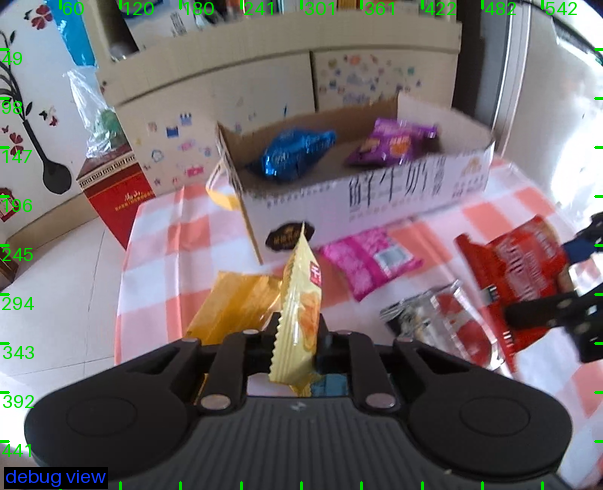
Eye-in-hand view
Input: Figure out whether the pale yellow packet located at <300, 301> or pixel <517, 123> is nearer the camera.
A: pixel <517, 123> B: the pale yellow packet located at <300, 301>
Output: B
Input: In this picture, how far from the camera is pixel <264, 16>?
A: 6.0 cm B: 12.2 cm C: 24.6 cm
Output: C
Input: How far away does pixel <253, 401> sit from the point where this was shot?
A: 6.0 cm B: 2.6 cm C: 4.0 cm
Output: A
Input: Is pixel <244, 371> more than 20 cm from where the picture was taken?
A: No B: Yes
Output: A
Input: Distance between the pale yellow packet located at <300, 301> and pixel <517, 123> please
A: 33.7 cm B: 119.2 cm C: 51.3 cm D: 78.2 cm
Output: C
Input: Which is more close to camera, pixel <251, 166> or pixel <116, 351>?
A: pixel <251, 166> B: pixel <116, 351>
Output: B
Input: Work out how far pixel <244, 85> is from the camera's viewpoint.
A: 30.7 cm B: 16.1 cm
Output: A
